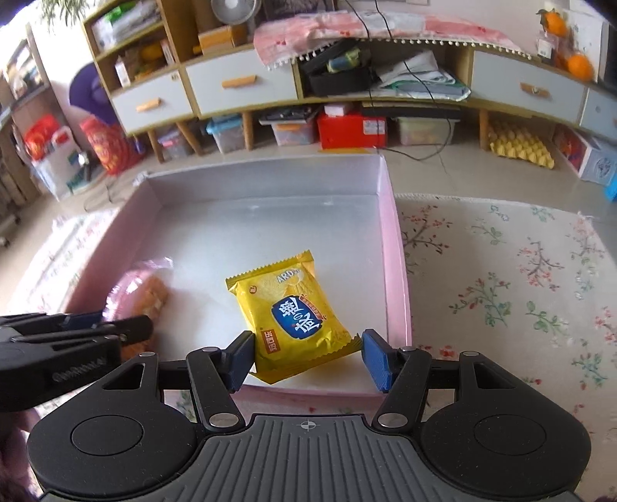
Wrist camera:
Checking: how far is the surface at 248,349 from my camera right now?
122 millimeters
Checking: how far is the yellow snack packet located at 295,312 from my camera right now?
145 millimeters
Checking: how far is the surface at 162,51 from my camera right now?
791 millimeters
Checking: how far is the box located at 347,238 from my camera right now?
237 millimeters
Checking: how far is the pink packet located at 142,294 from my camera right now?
195 millimeters
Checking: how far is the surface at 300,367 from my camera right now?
133 millimeters
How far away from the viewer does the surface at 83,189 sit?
1185 millimeters
